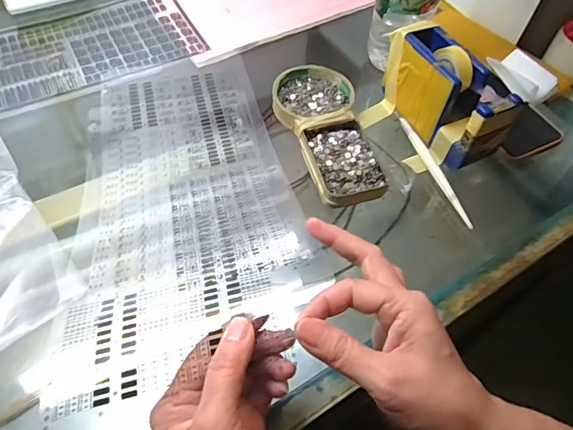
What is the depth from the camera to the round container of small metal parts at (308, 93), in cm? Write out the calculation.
Edge pixels: (272, 97), (354, 97)
Real span across the line of sight ≈ 8.6 cm
Apparent span = 354 − 272 = 82 px
Focal length ≈ 440 px
Distance = focal length × real span ÷ apparent span = 440 × 8.6 ÷ 82 = 46.1 cm
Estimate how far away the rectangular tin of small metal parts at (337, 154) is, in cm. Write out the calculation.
Edge pixels: (326, 118), (358, 203)
Real span across the line of sight ≈ 8.4 cm
Apparent span = √((358 − 326)² + (203 − 118)²) = 91 px
Distance = focal length × real span ÷ apparent span = 440 × 8.4 ÷ 91 = 40.6 cm
